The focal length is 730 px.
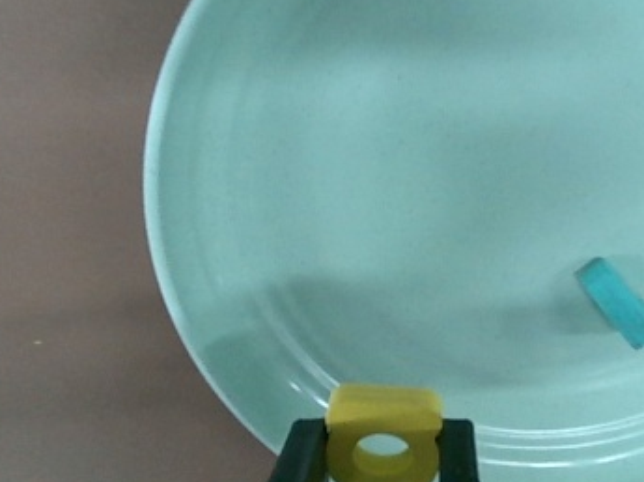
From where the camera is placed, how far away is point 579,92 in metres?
0.168

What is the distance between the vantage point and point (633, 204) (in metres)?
0.179

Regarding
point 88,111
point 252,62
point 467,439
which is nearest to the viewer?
point 467,439

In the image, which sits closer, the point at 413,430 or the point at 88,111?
the point at 413,430

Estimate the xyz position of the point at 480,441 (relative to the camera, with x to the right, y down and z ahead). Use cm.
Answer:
(4.7, 5.9, 21.5)

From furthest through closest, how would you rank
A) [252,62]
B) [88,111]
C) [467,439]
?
[88,111] → [252,62] → [467,439]

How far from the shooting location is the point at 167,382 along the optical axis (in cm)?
23.1

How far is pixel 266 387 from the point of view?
0.663 ft

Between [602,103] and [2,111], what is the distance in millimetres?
152

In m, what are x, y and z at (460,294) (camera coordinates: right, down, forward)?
(0.038, 0.015, 0.198)

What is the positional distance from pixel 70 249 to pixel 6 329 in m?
0.036

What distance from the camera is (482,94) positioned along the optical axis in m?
0.172

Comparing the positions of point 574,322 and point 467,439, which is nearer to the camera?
point 467,439

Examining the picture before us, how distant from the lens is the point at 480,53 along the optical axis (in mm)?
167

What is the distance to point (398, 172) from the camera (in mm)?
184

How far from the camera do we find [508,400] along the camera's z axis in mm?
211

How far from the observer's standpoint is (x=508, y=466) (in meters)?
0.214

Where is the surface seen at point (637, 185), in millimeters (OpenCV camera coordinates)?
(81, -14, 177)

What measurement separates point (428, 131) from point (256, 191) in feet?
0.151

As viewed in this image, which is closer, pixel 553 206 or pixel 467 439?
pixel 467 439

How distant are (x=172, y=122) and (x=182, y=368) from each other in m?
0.090

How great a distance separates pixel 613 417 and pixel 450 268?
68 mm

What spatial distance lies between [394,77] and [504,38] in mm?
28
